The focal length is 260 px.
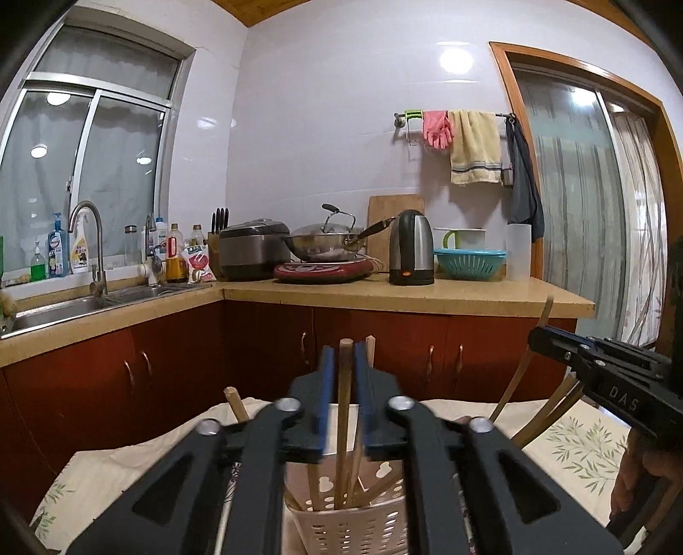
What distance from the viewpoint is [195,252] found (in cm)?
102.3

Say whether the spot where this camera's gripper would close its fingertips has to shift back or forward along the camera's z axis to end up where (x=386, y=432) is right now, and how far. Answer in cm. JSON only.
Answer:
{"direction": "back", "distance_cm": 6.3}

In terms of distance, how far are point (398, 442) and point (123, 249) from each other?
4.764 feet

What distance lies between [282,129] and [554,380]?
1679mm

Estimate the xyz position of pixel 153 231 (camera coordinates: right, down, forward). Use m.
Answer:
(-0.881, -0.257, 0.959)

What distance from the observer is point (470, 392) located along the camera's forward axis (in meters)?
0.594

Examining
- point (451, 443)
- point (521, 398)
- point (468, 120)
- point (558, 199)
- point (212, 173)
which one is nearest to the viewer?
point (451, 443)

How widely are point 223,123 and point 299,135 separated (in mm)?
626

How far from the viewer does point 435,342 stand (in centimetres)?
60.5

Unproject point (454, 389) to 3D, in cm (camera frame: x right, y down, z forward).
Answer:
(29.1, 27.0, 60.7)

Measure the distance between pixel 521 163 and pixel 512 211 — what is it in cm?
22.5

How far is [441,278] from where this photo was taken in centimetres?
91.1

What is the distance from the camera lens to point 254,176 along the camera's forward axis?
1.392 m

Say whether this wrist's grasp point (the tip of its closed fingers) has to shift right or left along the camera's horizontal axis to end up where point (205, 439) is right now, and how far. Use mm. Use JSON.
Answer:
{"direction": "left", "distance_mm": 39}

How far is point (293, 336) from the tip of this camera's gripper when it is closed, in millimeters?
656

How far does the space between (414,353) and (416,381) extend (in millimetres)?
79

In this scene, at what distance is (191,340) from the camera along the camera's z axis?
0.708 meters

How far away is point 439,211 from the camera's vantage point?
1.070 meters

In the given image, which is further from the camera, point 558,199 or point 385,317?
point 558,199

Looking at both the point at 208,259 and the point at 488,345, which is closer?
the point at 488,345

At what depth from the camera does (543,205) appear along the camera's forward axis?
1.067 m

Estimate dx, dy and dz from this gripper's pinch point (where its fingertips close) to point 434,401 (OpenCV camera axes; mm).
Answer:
(198, 215, 377)

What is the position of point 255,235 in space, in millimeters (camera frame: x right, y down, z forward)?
(-335, -195, 946)

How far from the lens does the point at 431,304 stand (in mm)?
593

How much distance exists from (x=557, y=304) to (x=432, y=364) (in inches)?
14.11

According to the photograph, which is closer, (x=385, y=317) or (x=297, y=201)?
(x=385, y=317)

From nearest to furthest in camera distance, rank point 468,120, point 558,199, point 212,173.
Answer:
point 468,120
point 558,199
point 212,173
